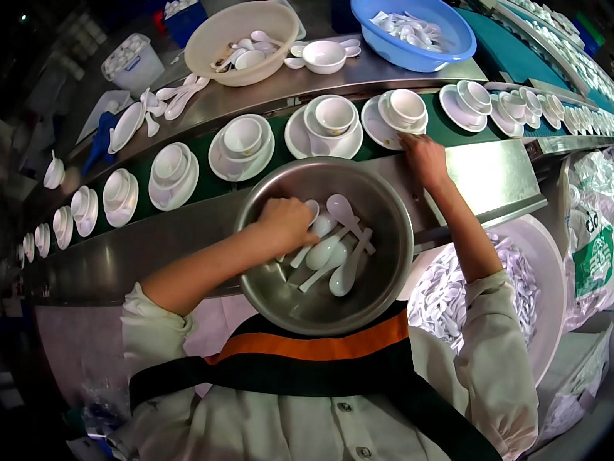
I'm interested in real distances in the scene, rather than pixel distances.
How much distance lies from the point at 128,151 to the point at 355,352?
28.18 inches

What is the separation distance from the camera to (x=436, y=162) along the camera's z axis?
13.88 inches

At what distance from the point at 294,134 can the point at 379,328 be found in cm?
41.0

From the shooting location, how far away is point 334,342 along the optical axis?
0.26 metres

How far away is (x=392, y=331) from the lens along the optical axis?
24.3 cm

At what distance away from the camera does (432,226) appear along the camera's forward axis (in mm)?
455

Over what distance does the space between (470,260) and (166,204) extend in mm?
619

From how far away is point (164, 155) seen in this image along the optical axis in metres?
0.45

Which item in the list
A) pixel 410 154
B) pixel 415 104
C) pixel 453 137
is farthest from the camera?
pixel 453 137

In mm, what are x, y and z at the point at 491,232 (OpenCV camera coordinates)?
(714, 17, 716)

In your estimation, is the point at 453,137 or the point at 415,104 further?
the point at 453,137

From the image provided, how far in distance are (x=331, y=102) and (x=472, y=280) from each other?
1.421ft

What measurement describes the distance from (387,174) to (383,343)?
34.3 centimetres

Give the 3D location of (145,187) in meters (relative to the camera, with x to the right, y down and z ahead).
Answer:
(-0.408, -0.101, 0.489)

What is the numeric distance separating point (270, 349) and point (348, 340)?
0.306ft

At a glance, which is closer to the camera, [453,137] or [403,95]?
[403,95]

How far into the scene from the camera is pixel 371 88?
49.4cm

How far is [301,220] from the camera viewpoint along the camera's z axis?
32.7cm

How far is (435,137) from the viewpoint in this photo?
1.597 feet

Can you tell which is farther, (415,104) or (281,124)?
(281,124)

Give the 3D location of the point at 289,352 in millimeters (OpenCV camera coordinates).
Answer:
(-20, 136, 239)

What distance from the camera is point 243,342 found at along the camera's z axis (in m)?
0.25

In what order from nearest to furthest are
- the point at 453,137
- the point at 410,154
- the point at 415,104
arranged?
the point at 410,154 → the point at 415,104 → the point at 453,137
